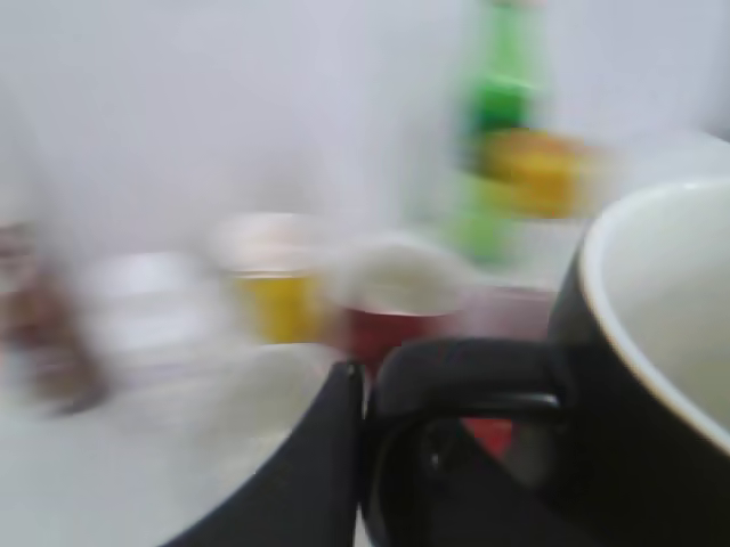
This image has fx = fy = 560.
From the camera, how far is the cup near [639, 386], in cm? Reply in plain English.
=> It's about 7.1cm away.
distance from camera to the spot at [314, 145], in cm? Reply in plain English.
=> Roughly 48.6cm from the viewpoint.
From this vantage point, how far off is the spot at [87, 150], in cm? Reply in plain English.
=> Its depth is about 39.3cm.
